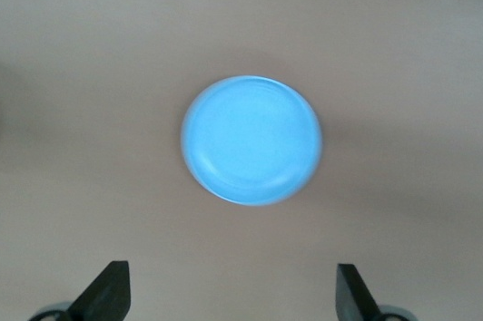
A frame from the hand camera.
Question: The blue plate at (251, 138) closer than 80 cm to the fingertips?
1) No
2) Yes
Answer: 2

